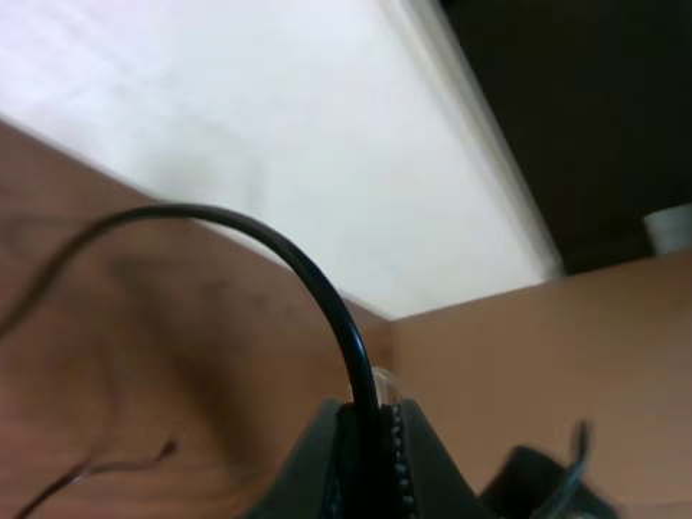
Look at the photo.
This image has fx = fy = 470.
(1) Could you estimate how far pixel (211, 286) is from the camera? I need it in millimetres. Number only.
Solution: 622
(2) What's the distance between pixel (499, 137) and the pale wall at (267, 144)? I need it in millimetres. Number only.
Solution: 293
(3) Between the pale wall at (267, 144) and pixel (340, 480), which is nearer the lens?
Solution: pixel (340, 480)
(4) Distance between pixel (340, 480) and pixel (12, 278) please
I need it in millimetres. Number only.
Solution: 447
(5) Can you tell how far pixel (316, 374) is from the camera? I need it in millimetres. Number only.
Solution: 775
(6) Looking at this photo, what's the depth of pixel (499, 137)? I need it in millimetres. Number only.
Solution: 587
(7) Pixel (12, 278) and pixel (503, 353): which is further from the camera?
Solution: pixel (503, 353)
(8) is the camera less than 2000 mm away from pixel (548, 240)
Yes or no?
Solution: yes
